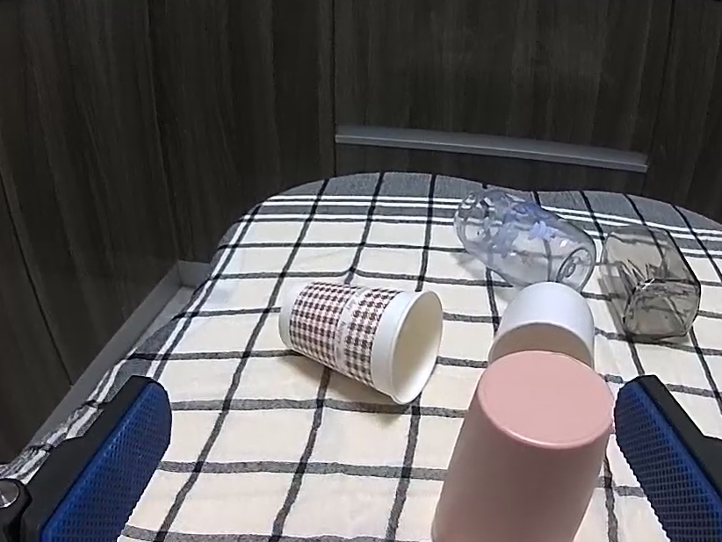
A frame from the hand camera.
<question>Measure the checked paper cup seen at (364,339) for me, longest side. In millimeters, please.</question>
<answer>104 millimeters</answer>
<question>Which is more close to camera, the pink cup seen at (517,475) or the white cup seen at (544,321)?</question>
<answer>the pink cup</answer>
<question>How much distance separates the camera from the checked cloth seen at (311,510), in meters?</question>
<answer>0.255 meters</answer>
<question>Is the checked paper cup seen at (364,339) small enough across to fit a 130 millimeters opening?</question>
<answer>yes</answer>
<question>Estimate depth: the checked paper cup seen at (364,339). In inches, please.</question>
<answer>12.2 inches</answer>
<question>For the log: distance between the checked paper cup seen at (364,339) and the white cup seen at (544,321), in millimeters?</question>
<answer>106 millimeters</answer>
